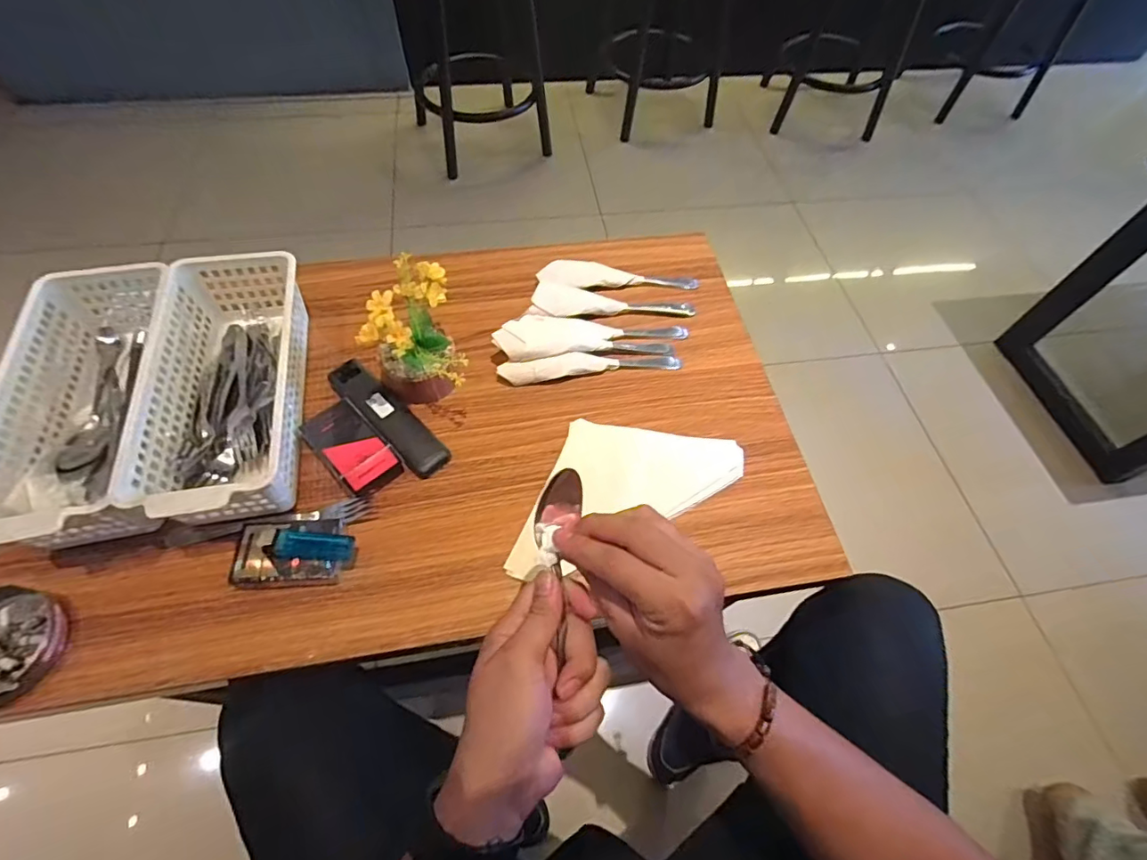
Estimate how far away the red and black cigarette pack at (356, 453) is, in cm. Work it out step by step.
Endpoints: (319, 412), (381, 484)
True span ≈ 9.8 cm
Span in the image = √((381 - 319)² + (484 - 412)²) = 95 px
Focal length ≈ 520 px
Distance from the camera = focal length · true span / span in the image = 520 · 9.8 / 95 = 53.6 cm
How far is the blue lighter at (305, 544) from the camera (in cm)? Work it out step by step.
Endpoints: (265, 548), (355, 553)
True span ≈ 8.2 cm
Span in the image = √((355 - 265)² + (553 - 548)²) = 90 px
Distance from the camera = focal length · true span / span in the image = 520 · 8.2 / 90 = 47.4 cm
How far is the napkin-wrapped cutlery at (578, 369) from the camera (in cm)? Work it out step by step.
Endpoints: (497, 376), (678, 358)
True span ≈ 21.0 cm
Span in the image = √((678 - 497)² + (376 - 358)²) = 182 px
Distance from the camera = focal length · true span / span in the image = 520 · 21.0 / 182 = 60.0 cm
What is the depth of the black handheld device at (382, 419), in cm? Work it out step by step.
Endpoints: (339, 365), (438, 470)
True span ≈ 15.6 cm
Span in the image = √((438 - 339)² + (470 - 365)²) = 144 px
Distance from the camera = focal length · true span / span in the image = 520 · 15.6 / 144 = 56.3 cm
